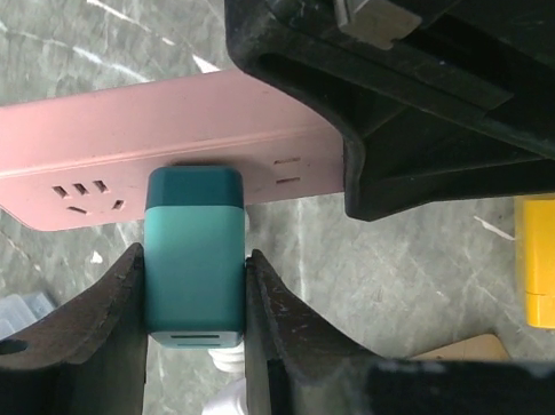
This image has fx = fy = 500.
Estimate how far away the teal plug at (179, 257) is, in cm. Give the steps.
Physical size: about 2.5 cm
Edge pixels: (144, 257), (245, 257)
Apparent size = 245 - 144 = 101 px
Distance from the camera = focal length * physical size / apparent size = 500 * 2.5 / 101 = 12.4 cm
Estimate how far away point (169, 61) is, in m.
0.36
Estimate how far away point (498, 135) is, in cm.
9.0
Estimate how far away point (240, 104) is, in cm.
12.7
